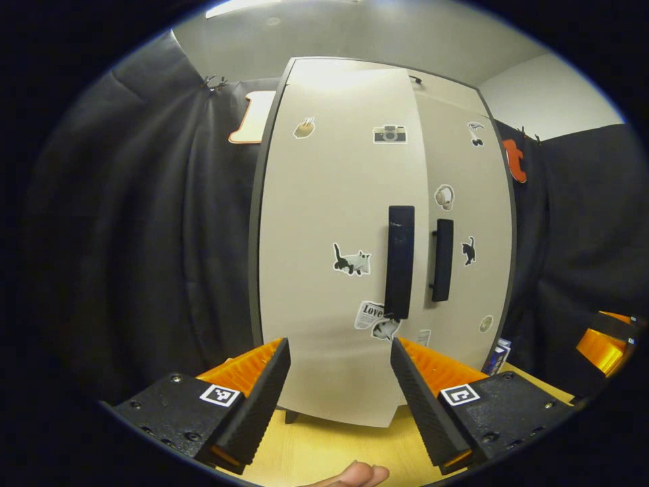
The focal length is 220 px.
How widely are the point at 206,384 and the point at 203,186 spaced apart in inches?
29.33

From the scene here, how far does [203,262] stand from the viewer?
0.653 metres

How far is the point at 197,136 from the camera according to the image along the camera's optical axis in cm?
61.7

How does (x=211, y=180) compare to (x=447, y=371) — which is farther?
(x=211, y=180)

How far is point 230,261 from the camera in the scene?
2.216 ft

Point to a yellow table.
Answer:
(328, 453)

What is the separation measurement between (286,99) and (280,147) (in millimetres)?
135

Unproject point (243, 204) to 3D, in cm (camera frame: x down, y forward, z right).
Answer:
(-14.3, 66.0, -26.7)

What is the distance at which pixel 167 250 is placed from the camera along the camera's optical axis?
0.538 metres

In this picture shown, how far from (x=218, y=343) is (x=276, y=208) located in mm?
693

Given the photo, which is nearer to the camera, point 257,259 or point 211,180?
point 257,259

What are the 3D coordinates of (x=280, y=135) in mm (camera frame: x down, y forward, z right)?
(-205, 316, -76)

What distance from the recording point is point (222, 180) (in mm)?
651

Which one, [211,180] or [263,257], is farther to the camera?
[211,180]

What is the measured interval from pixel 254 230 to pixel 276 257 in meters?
0.063

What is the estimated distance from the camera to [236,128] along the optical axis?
0.638m

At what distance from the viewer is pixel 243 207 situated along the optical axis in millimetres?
661

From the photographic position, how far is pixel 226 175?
0.650m
